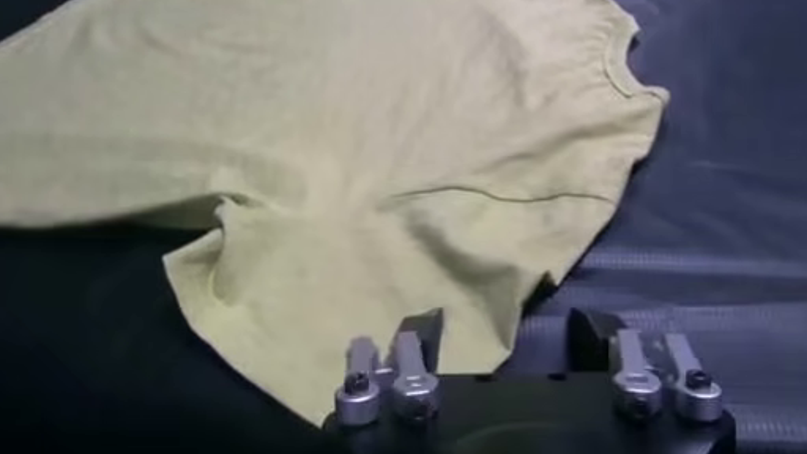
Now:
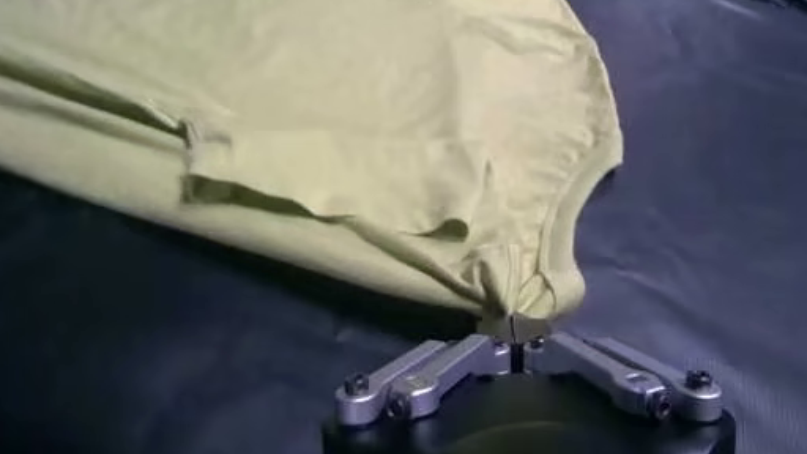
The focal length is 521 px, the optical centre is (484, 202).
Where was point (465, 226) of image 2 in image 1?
moved
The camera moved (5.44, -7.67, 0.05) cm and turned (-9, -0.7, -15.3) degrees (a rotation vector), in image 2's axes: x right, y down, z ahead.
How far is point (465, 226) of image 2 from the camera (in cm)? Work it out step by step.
In image 1: it moved, so can't triangulate
Depth by eye ≈ 29.3 cm
